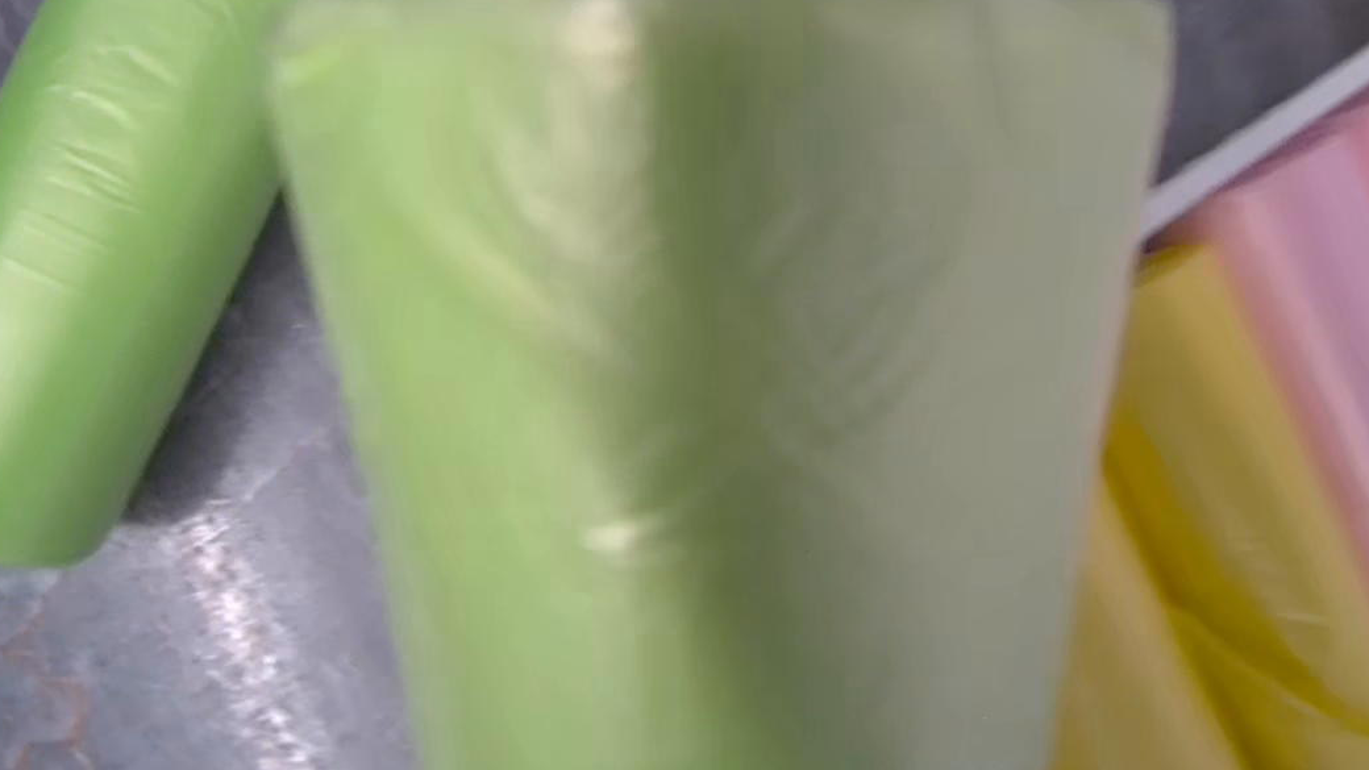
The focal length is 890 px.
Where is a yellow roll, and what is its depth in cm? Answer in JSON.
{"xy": [1232, 512], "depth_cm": 19.7}
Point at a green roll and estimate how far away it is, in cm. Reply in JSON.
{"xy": [48, 332], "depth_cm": 16.3}
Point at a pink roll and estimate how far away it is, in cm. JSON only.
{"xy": [1302, 238], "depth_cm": 20.9}
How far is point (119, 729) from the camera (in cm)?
19.7
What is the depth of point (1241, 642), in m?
0.199
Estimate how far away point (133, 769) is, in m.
0.197
